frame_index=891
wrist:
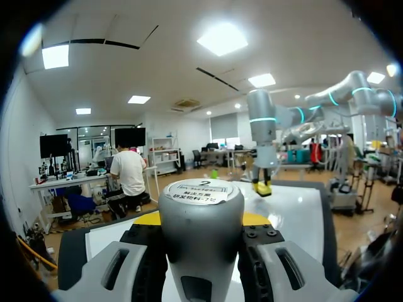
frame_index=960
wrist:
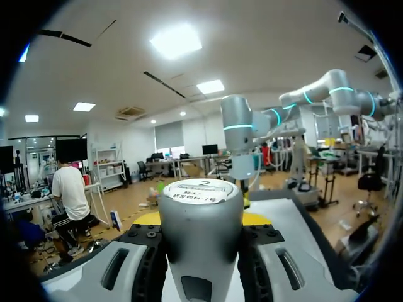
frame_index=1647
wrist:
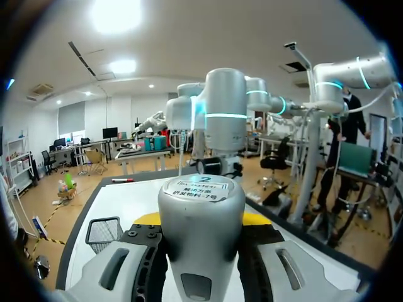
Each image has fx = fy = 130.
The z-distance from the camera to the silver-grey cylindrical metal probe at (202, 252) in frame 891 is 6 centimetres.
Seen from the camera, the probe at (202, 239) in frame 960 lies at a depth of 6 centimetres.
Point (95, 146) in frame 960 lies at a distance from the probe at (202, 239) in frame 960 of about 514 centimetres.
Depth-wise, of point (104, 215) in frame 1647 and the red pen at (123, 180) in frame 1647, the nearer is point (104, 215) in frame 1647.
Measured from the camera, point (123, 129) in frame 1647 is 425 centimetres away.
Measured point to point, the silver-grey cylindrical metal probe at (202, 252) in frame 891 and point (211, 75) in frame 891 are 321 centimetres apart.
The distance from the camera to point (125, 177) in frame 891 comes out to 148 centimetres.
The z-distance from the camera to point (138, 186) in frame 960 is 423 centimetres.
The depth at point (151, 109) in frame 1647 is 460 centimetres.
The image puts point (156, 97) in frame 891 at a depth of 361 centimetres.
